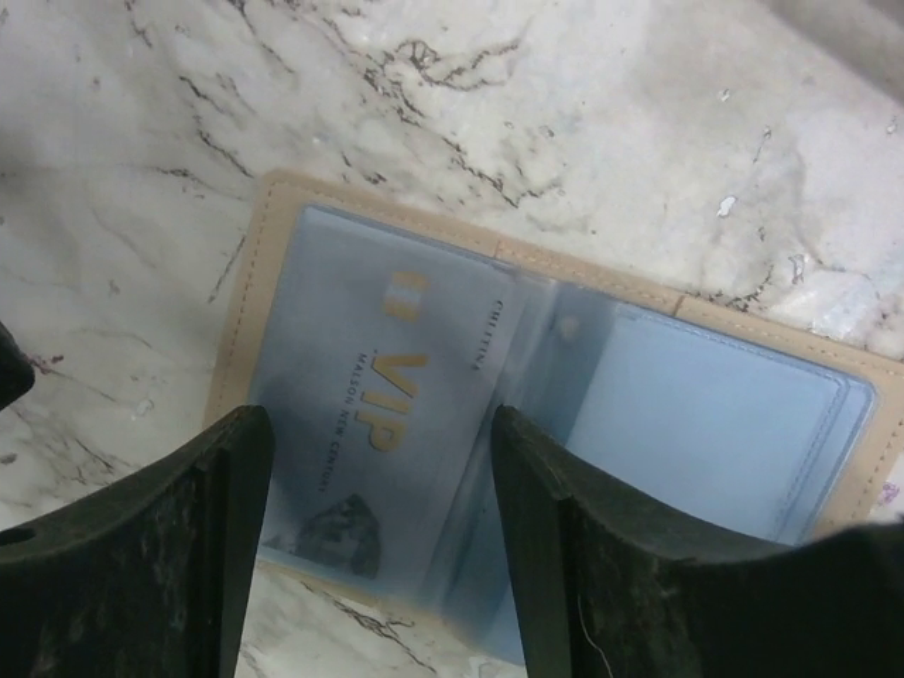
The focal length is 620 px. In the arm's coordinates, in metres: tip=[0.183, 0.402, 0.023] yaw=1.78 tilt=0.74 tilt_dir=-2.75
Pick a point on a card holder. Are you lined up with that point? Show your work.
Card holder: pixel (411, 321)
Spot straight below the gripper: (385, 412)
Gap right in the image ≈ 0.007 m
Gap up in the image ≈ 0.023 m
Image right, in the arm's axes = (cos(yaw), sin(yaw)) = (cos(1.78), sin(1.78)) = (-0.208, 0.978)
Image up, in the arm's axes = (-sin(yaw), cos(yaw)) = (-0.978, -0.208)
Move = gap right · image right + gap up · image up = 0.007 · (-0.208, 0.978) + 0.023 · (-0.978, -0.208) = (-0.024, 0.002) m
Goal = tip + move = (0.183, 0.402) + (-0.024, 0.002) = (0.159, 0.404) m
Distance to move = √((-0.024)² + 0.002²) = 0.024 m
Lined up (within 0.02 m)? 0.024 ≥ 0.02, so no
